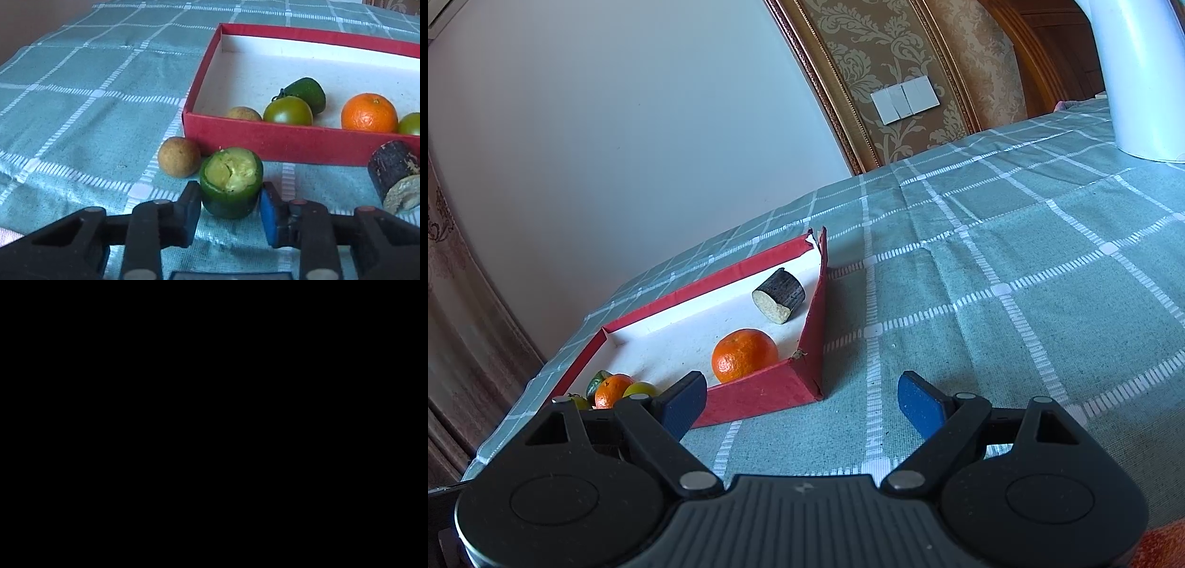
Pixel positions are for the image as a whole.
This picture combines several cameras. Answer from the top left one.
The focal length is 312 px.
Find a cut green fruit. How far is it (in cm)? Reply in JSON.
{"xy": [231, 188], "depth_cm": 14.2}
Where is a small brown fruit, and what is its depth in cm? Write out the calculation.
Location: (179, 156)
Opposite edges: (172, 177), (186, 138)
Size in pixels = √((186 − 172)² + (177 − 138)²) = 41 px
Physical size ≈ 2.6 cm
Distance = focal length × physical size ÷ size in pixels = 312 × 2.6 ÷ 41 = 19.8 cm
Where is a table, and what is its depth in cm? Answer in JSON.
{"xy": [74, 106], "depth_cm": 26.2}
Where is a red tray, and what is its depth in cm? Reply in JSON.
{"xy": [358, 146], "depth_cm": 19.1}
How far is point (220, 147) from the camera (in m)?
0.206
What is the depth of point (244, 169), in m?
0.149
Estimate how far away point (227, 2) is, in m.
0.600
